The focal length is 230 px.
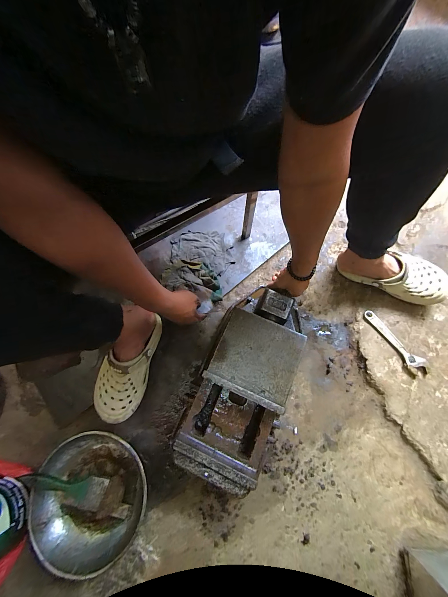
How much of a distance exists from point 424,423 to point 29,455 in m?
0.995

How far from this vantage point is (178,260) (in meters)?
0.689

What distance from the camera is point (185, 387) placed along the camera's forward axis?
58.9 cm

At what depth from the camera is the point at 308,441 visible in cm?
56.7

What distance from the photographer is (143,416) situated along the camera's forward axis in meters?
0.589

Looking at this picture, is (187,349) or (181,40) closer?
(181,40)

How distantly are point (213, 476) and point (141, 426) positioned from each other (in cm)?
23.2

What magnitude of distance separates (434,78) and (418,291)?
0.517 m

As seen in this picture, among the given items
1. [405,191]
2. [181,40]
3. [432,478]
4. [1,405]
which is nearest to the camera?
[181,40]

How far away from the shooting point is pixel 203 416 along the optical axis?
1.925 feet

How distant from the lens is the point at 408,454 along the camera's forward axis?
0.554 m

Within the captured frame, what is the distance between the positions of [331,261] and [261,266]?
212 millimetres

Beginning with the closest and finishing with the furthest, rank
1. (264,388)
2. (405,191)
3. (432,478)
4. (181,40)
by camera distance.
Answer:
(181,40)
(405,191)
(264,388)
(432,478)

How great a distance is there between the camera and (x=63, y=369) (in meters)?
0.639

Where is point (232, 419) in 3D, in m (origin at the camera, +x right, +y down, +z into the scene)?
(0.019, 0.268, 0.511)

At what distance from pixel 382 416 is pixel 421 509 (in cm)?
20.6

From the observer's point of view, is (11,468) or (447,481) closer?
(447,481)

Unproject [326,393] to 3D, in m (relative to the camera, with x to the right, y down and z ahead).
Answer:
(0.265, 0.246, 0.597)

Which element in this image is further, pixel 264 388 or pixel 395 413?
pixel 395 413

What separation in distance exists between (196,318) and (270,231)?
395 mm

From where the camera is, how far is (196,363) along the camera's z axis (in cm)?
62.1

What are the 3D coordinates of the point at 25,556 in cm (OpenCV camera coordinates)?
(-47.7, 62.0, 55.3)

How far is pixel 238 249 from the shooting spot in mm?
703
